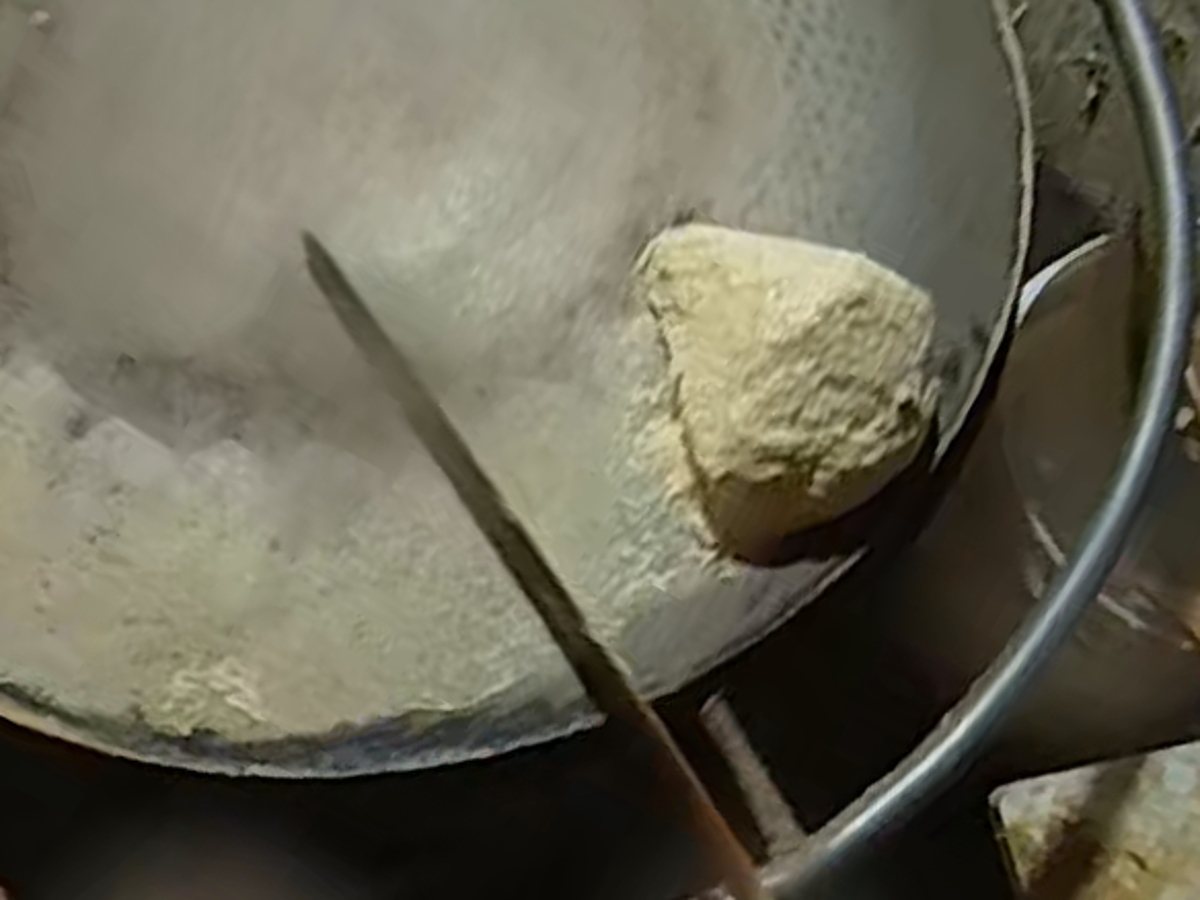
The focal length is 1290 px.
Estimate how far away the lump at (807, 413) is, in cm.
53.8
